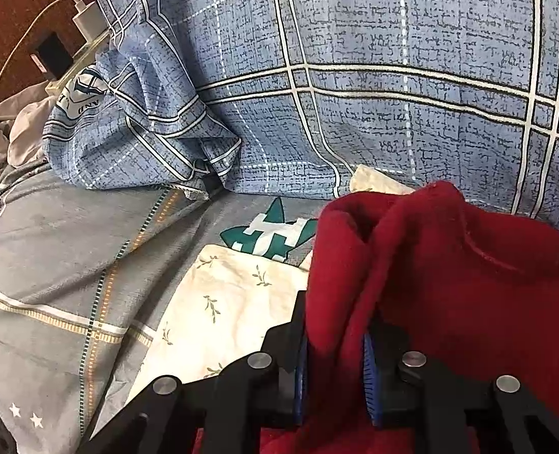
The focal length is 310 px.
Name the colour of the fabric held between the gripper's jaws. The fabric between the jaws is red.
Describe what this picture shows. A black two-jawed gripper is holding a piece of cloth above a bed-like surface covered with patterned fabrics, including a plaid one and a cream one with small sprigs.
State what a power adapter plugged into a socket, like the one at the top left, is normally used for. It is normally used to supply electricity to a device or charge it.
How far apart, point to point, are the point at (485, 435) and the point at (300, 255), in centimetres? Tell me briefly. About 18.1 cm.
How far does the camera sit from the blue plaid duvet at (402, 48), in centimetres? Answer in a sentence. It's 13.2 cm away.
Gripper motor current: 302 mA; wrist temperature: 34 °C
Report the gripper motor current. 302 mA
